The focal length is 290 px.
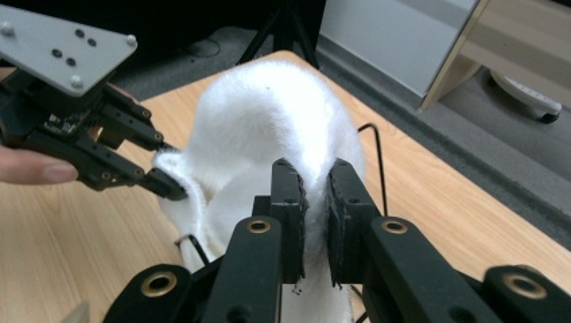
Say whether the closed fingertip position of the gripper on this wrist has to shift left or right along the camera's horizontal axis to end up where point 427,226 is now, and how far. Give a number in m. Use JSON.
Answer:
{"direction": "right", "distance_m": 0.174}

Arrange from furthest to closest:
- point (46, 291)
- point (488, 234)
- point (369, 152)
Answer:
point (369, 152) → point (488, 234) → point (46, 291)

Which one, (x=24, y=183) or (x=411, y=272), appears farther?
(x=24, y=183)

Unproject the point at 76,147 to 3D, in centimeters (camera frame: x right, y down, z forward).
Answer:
(-14.1, -1.0, 19.7)

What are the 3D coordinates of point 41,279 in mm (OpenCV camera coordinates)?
(-250, 120, 299)

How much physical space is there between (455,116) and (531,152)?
35.2cm

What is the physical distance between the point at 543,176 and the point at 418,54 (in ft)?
2.458

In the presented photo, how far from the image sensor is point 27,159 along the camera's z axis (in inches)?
7.04

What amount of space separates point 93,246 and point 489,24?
1387 mm

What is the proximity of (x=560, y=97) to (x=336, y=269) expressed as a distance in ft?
4.524

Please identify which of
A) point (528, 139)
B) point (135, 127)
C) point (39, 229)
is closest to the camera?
point (135, 127)

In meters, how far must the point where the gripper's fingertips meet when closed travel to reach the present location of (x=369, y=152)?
0.357

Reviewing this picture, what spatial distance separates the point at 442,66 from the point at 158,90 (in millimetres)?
1338

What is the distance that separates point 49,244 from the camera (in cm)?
32.2

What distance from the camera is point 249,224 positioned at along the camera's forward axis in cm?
7.0

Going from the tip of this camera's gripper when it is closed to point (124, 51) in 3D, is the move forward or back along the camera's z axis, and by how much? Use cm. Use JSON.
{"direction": "forward", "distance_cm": 7.5}

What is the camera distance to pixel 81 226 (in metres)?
0.337

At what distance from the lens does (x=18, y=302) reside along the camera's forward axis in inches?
11.19

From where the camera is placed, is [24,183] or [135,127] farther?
[135,127]

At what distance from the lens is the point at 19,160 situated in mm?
176

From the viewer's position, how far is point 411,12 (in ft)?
4.176

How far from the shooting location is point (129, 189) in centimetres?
37.4

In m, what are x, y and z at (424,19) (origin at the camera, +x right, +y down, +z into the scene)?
(0.602, -0.612, 1.242)

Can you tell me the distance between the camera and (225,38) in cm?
179.4

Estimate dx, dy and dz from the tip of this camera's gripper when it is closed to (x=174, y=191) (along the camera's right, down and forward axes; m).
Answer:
(-0.098, 0.016, 0.124)

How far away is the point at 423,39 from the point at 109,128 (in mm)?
1397

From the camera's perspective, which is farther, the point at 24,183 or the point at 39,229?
the point at 39,229
